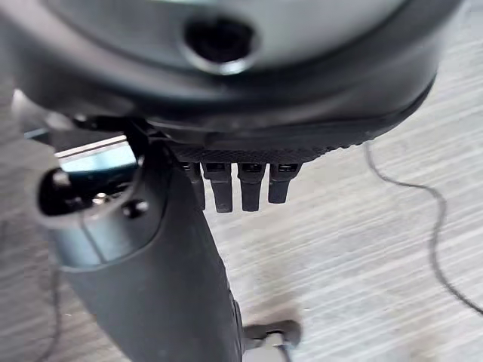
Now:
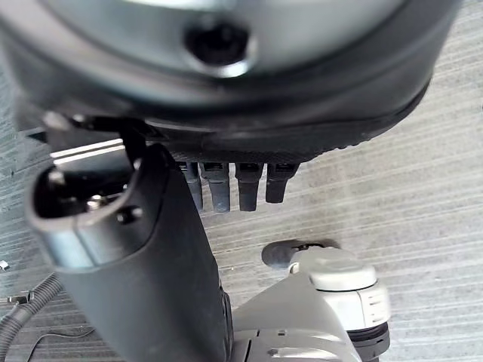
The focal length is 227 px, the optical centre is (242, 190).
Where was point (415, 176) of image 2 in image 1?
[261, 225]
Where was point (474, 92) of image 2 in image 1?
hidden
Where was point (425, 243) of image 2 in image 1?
[275, 285]
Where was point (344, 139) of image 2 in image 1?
on the gripper
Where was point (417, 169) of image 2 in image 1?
[262, 219]
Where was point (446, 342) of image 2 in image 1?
out of view
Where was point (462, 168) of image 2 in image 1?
[293, 216]
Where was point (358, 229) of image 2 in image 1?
hidden
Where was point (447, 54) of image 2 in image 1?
hidden
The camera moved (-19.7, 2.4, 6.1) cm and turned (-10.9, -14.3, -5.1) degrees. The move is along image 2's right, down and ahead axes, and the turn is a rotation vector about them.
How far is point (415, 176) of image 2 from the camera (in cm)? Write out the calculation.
Same point in image 1: (261, 225)
Lens distortion: small
Corrected for the turn = (261, 225) rotated by (10.9, 14.3, 5.1) degrees = (319, 186)
Disparity in x = 319 - 415 = -96 px
Pixels from centre = 319 - 242 = 77 px
Depth = (focal length × move right - pixels from centre × move ahead) / disparity = (227 × (-19.7) - 77 × 6.1) / (-96) = (-4471.9 - 469.7) / (-96) = -4941.6 / (-96) = 51.5 cm
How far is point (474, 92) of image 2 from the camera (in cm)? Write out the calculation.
Same point in image 1: hidden, so can't triangulate
Depth ≈ 48.9 cm
